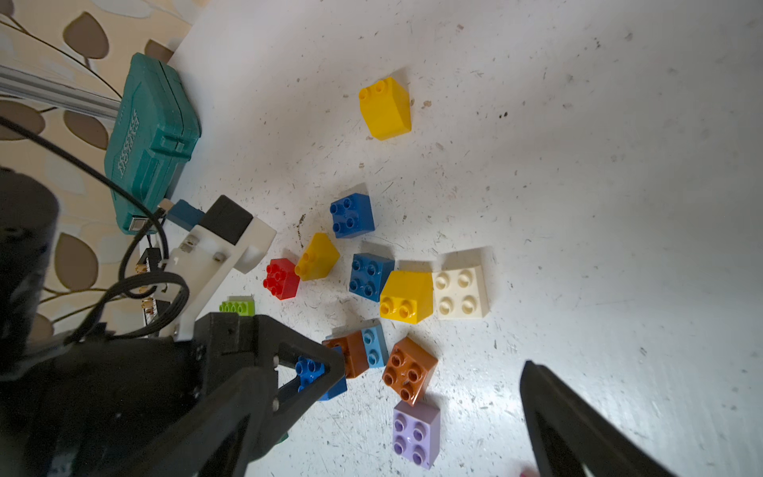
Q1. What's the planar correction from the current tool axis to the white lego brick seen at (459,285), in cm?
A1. right: 4.7cm, down: 2.2cm

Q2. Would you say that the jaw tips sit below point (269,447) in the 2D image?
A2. no

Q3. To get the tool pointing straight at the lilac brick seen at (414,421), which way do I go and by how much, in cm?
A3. right: 1.9cm, down: 11.8cm

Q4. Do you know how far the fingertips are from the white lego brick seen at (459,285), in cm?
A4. 10.0cm

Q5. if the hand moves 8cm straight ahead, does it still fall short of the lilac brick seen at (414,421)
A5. no

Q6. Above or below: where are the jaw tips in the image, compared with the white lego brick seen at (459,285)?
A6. below

